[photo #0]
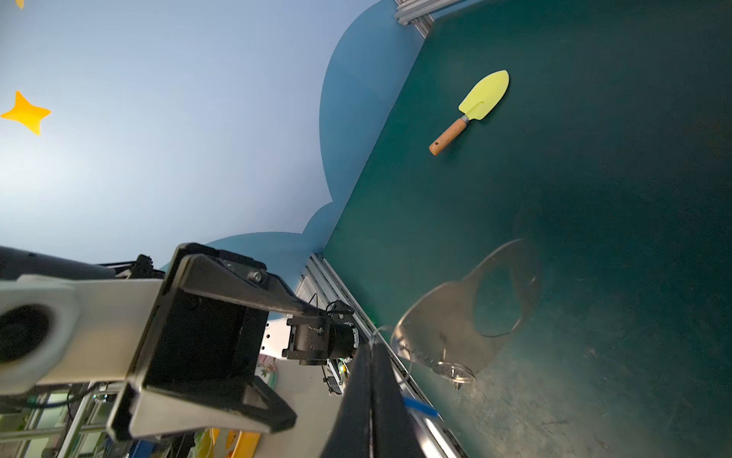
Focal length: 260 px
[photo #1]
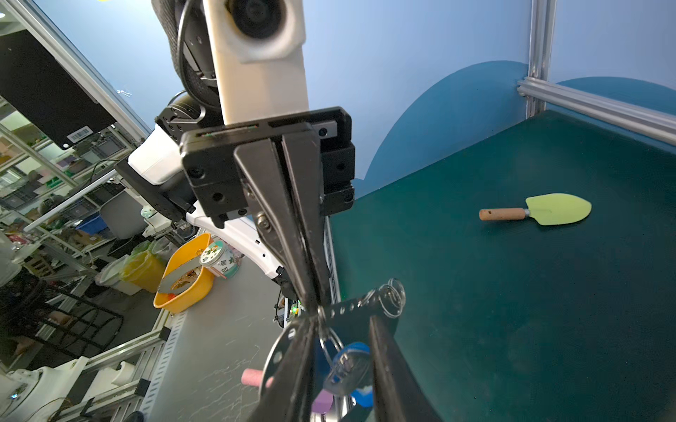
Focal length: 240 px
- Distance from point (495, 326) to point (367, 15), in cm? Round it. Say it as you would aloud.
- Sixty-four centimetres
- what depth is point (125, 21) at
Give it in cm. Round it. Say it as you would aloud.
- Forty-nine centimetres
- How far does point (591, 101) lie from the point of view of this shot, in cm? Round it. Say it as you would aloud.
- Fifty-three centimetres
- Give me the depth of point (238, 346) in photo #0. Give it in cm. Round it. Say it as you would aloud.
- Sixteen centimetres
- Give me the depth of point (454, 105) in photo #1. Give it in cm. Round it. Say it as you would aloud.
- Sixty-nine centimetres
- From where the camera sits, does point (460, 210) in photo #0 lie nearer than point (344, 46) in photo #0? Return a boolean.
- True
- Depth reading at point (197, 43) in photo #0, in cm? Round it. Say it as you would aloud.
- Fifty-two centimetres
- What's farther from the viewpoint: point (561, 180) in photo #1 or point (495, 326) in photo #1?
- Point (561, 180) in photo #1
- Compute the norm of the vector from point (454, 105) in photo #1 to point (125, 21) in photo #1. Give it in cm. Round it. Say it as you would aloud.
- Eighty-one centimetres
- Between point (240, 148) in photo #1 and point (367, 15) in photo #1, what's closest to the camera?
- Point (240, 148) in photo #1
